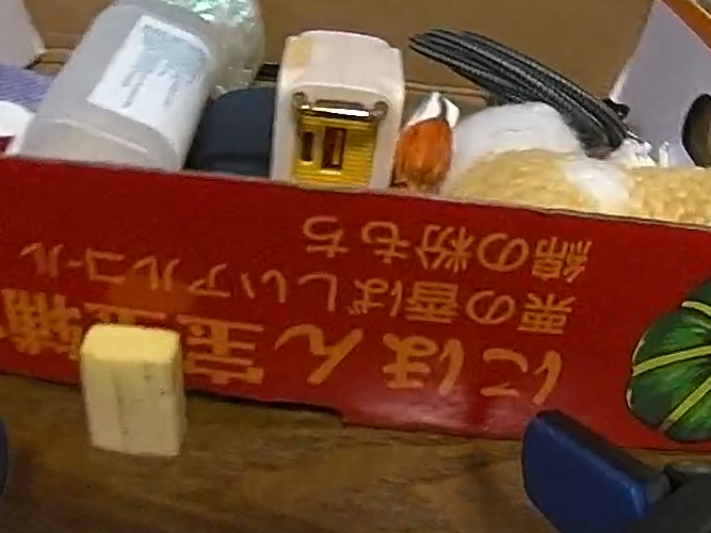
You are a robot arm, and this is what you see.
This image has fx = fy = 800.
If the wrist camera rolled 180 degrees about its lens axis, on which side of the plastic bottle located at (129,99) would the white charger located at (337,120) appear, right or left?
A. left
B. right
Answer:
A
If the plastic bottle located at (129,99) were shoved to the right across the picture, would it head toward the edge or the middle?
A. the edge
B. the middle
Answer:
B
Treating the picture as a map oriented with north at the top, which is further south: the small yellow block located at (134,389) or the white charger located at (337,120)?
A. the white charger
B. the small yellow block
Answer:
B
Which of the small yellow block located at (134,389) or the white charger located at (337,120) does not have the other one to its right, from the camera's view?
A. the small yellow block
B. the white charger
Answer:
B
Ignoring the half of the frame that the small yellow block located at (134,389) is in, which half remains to look at, left or right?
A. left
B. right
Answer:
B
